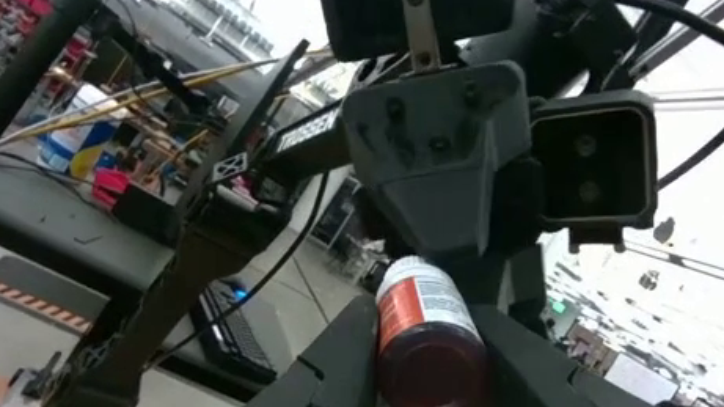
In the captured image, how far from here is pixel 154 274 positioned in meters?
1.034

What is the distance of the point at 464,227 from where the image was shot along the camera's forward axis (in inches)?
5.20

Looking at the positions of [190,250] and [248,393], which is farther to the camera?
[248,393]

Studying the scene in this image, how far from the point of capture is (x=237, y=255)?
0.496 metres

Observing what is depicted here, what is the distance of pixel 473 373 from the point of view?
8.4cm

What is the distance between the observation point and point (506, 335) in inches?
3.33

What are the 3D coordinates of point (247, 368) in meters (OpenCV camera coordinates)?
(-0.236, 0.341, 1.042)

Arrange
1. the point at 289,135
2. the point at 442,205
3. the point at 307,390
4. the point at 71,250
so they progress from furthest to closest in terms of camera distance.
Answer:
1. the point at 71,250
2. the point at 289,135
3. the point at 442,205
4. the point at 307,390

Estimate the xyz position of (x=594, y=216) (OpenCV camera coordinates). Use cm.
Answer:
(8.7, 0.5, 18.6)

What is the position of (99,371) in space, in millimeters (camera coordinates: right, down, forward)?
(-287, 184, 555)

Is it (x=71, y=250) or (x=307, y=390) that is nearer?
(x=307, y=390)

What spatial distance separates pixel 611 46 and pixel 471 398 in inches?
7.70

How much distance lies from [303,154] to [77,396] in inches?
16.01

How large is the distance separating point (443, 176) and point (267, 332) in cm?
123.0

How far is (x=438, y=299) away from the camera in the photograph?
0.094 metres

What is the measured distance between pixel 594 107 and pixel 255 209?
351 mm

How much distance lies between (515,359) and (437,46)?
116mm

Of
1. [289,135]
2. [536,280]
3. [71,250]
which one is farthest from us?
[71,250]

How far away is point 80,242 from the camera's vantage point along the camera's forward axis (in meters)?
0.957

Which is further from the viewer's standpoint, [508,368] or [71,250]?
[71,250]

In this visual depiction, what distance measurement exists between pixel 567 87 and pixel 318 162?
0.221m

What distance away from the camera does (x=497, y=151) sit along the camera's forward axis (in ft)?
0.500

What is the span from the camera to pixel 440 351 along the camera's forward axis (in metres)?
0.083
